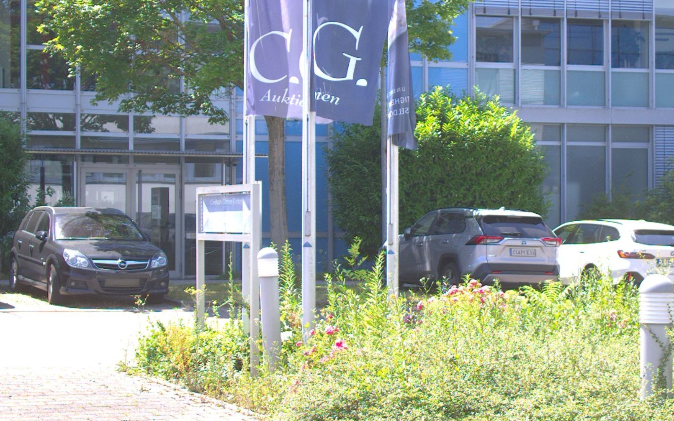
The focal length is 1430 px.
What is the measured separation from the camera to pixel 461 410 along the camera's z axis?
24.6 ft

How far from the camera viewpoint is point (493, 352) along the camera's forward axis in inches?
349

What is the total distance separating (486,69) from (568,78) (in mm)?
2215

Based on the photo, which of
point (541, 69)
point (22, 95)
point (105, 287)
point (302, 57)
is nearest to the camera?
point (302, 57)

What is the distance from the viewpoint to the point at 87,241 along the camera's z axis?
2151 cm

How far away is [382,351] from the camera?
9222 mm

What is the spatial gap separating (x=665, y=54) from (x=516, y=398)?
1172 inches

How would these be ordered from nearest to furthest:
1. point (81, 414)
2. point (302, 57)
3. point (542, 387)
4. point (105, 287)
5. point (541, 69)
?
1. point (542, 387)
2. point (81, 414)
3. point (302, 57)
4. point (105, 287)
5. point (541, 69)

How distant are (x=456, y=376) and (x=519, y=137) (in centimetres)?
2256

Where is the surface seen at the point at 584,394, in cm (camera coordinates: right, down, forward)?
(122, 90, 706)

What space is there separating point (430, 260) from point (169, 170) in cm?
888

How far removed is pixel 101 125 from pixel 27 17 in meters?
4.28

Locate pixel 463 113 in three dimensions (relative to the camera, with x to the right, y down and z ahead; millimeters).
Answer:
(2677, -2030, 30354)

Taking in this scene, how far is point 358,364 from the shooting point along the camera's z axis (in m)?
8.45

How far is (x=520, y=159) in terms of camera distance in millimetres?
30420

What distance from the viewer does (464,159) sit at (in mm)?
30147

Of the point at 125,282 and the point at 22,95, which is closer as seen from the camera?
the point at 125,282

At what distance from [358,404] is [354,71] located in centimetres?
369

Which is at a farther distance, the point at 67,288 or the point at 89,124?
the point at 89,124

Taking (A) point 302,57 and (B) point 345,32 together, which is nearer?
(B) point 345,32

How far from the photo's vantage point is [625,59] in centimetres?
3588

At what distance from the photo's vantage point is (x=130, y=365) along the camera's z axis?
13.6 m

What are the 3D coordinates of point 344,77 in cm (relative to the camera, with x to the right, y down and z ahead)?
(6, -105, 1143)
